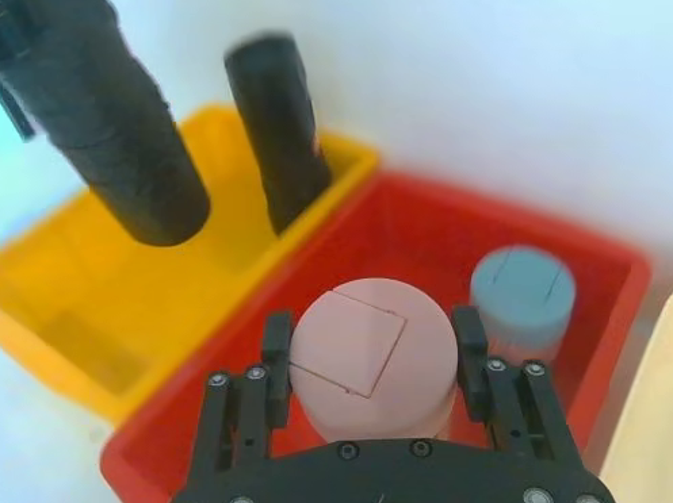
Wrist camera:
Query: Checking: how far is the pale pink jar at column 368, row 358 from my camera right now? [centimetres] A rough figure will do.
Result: 14 centimeters
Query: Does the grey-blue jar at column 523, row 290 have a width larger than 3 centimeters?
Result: Yes
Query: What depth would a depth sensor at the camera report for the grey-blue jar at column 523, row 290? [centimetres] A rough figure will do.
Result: 26 centimeters
